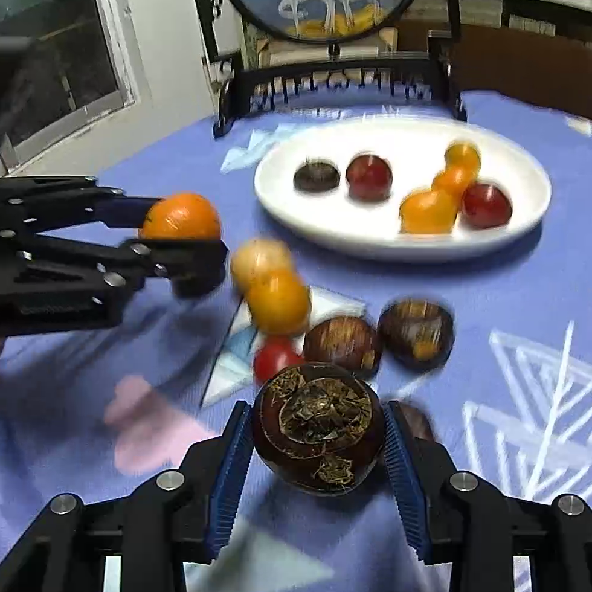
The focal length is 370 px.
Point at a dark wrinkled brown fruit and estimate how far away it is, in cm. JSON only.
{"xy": [318, 421], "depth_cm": 10.4}
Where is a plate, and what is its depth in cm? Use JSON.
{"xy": [405, 138], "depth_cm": 37.2}
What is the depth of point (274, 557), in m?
0.130
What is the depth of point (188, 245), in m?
0.158
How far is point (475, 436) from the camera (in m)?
0.158
